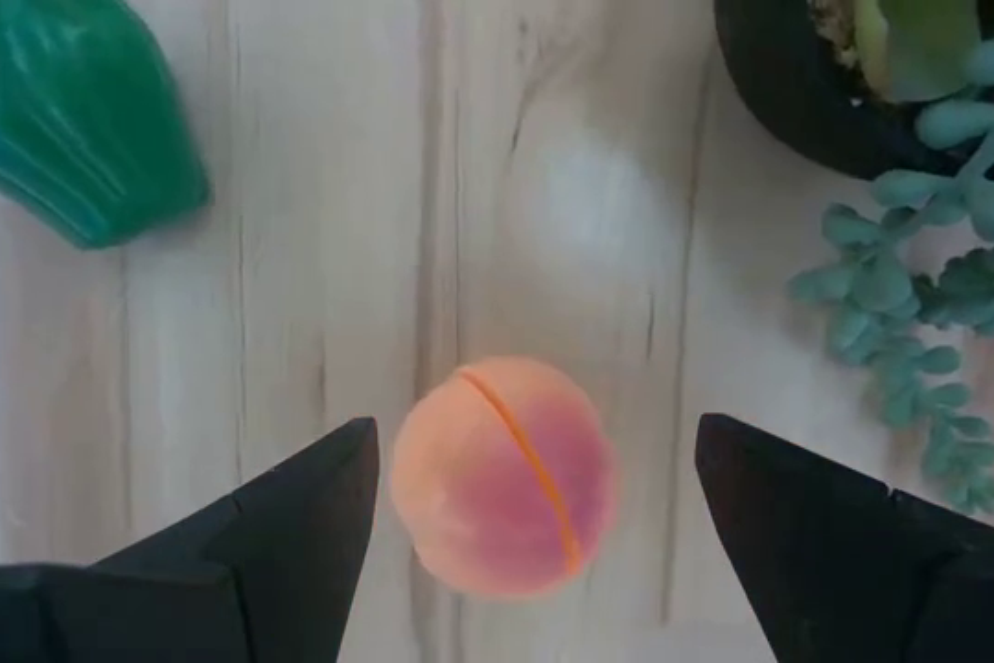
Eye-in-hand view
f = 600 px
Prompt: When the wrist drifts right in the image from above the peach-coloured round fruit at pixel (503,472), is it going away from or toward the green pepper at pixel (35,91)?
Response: away from

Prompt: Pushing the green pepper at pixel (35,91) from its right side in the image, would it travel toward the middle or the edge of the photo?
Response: the edge

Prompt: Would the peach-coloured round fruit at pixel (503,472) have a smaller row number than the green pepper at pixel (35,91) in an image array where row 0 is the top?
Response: no

